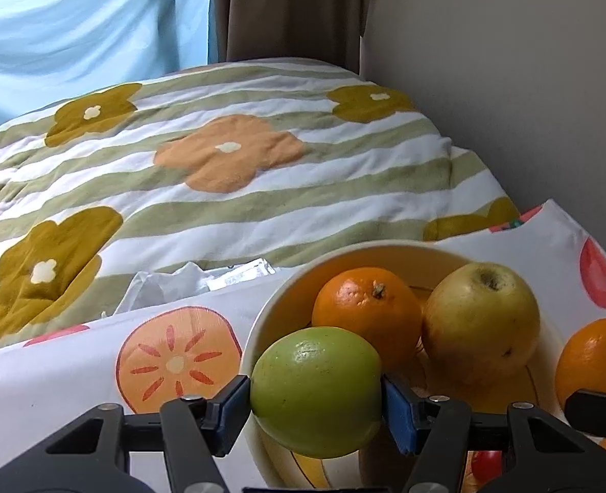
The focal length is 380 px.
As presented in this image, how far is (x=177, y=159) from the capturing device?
2.287 feet

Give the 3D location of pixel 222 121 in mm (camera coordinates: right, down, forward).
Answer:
(-180, -281, 807)

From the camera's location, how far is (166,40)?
120.4 cm

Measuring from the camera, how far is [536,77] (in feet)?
2.235

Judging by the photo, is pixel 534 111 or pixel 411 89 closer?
pixel 534 111

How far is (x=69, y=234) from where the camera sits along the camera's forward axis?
55.3 cm

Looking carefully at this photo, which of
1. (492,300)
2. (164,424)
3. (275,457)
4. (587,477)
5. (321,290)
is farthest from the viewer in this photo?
(321,290)

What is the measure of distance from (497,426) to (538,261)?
266 mm

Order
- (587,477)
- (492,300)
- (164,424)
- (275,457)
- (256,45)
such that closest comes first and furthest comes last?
(587,477), (164,424), (275,457), (492,300), (256,45)

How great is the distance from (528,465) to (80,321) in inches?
19.50

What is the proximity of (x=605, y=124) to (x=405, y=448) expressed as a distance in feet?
2.623

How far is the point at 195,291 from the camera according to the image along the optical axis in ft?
1.442

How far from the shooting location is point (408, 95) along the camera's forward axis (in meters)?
1.120

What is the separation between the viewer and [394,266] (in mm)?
248

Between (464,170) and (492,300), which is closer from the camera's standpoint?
(492,300)

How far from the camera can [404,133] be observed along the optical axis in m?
0.763

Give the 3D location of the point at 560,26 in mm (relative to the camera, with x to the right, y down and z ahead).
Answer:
(527, -490, 568)

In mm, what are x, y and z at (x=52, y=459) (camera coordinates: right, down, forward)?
(-54, 43, 58)

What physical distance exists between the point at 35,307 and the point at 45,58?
1073mm

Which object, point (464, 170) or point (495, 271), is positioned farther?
point (464, 170)

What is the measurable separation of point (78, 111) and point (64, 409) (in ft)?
3.124

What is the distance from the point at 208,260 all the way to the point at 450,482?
0.488 m

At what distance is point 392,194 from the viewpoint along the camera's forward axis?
0.632 meters
